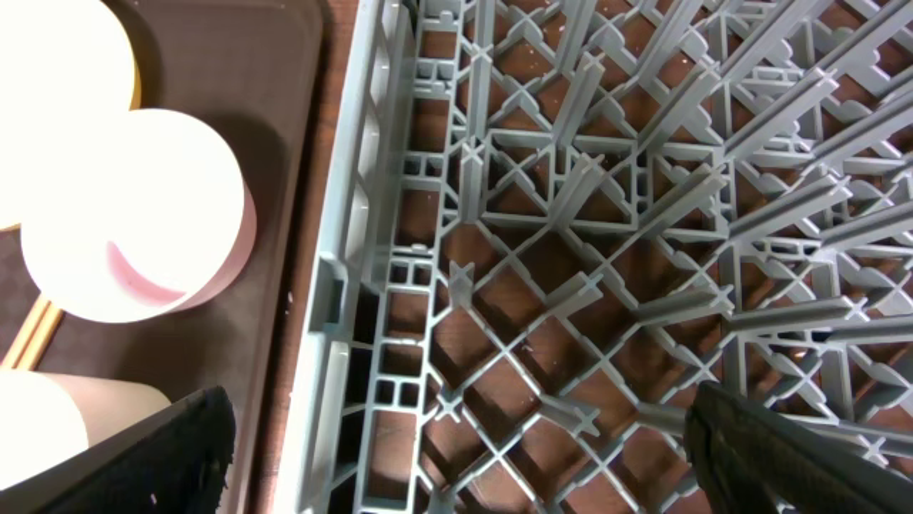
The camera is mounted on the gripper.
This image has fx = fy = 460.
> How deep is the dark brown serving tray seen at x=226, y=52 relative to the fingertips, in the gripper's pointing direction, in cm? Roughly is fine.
28 centimetres.
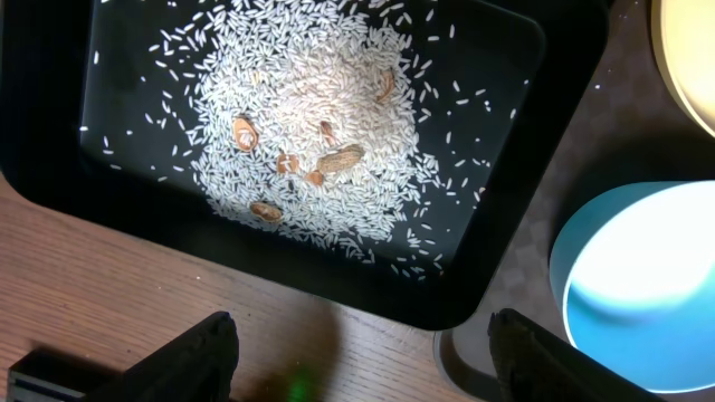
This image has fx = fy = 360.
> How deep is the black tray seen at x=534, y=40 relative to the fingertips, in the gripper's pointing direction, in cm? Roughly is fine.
14 centimetres.
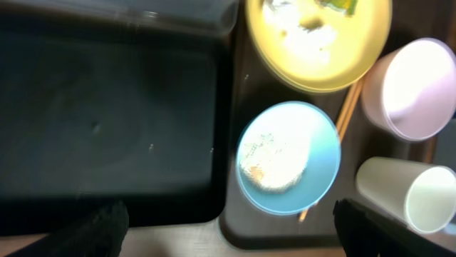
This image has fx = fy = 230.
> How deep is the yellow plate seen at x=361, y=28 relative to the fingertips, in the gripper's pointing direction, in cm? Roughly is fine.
25 centimetres.
